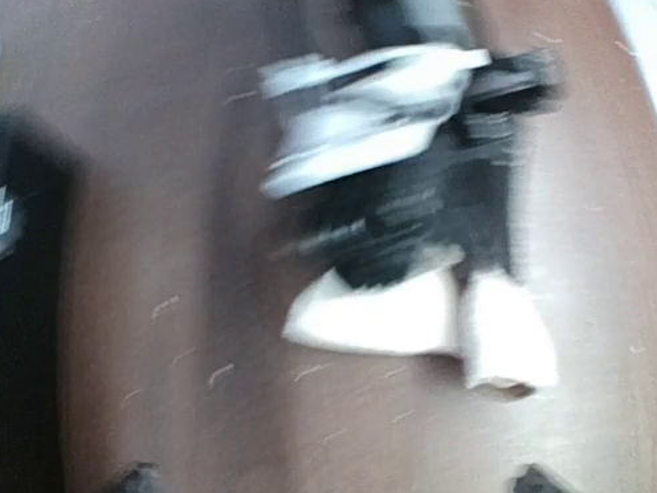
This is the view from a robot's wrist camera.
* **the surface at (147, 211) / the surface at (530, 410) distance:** 9 inches
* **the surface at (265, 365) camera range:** 9 inches
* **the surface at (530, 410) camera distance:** 8 inches
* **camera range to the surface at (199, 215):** 10 inches
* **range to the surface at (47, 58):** 11 inches
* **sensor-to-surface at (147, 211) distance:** 10 inches
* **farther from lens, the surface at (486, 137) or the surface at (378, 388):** the surface at (378, 388)
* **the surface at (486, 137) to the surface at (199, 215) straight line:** 6 inches
